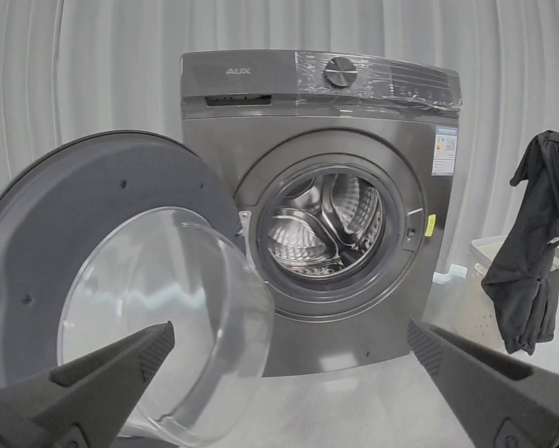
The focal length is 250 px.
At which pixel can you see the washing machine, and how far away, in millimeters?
[323, 198], 814 millimeters

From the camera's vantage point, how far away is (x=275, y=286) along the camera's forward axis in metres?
0.580

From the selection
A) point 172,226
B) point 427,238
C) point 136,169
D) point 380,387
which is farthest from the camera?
point 380,387

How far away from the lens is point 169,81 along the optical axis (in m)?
0.741

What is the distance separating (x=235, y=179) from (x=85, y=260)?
32.6 centimetres

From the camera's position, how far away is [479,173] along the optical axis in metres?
0.964

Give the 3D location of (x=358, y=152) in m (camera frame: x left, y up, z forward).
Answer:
(-0.160, 0.144, 0.477)

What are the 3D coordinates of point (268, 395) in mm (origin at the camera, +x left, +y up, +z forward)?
(33, -502, 651)

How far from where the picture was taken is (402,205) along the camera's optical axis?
0.529m

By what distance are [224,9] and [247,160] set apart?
67.8 centimetres

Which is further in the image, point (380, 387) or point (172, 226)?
point (380, 387)

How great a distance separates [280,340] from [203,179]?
1.612 ft

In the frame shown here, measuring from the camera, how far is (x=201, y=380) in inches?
14.85

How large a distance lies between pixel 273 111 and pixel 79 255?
377 millimetres

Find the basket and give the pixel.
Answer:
[495, 249]

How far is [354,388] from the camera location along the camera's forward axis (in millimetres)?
656

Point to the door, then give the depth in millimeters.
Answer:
(115, 283), 208 millimeters

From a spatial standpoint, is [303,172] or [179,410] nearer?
[179,410]

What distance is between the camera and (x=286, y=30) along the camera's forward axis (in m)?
0.751

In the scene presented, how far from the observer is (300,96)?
41.3 cm
